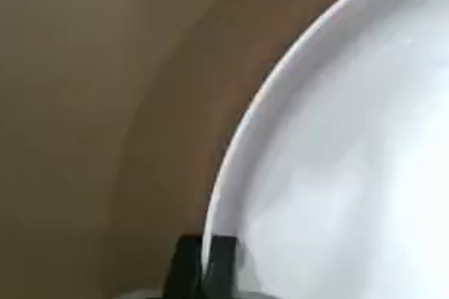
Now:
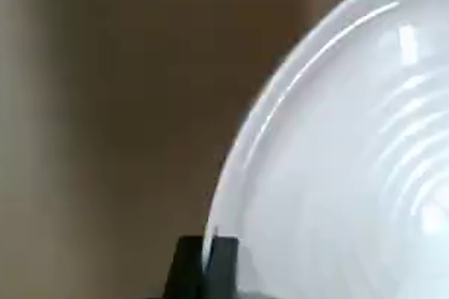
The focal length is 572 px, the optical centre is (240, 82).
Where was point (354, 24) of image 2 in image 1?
moved
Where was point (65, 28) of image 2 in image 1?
out of view
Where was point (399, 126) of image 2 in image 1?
moved
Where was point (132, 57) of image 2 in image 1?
out of view
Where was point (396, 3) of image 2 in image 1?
moved
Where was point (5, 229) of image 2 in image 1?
out of view
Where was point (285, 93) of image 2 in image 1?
moved
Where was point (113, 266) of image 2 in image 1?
out of view
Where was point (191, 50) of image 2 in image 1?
out of view
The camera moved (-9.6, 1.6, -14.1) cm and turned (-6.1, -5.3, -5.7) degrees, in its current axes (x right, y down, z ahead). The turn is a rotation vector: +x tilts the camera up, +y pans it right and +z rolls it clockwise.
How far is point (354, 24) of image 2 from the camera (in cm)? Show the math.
Same point in image 1: it moved, so can't triangulate
Depth by eye ≈ 15.2 cm
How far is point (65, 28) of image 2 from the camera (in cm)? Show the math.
Same point in image 1: out of view, so can't triangulate
Depth by eye ≈ 26.8 cm
